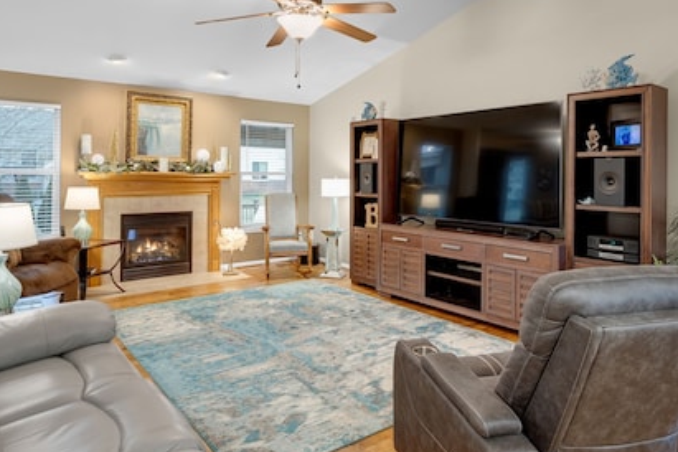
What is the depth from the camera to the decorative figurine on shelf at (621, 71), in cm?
352.0
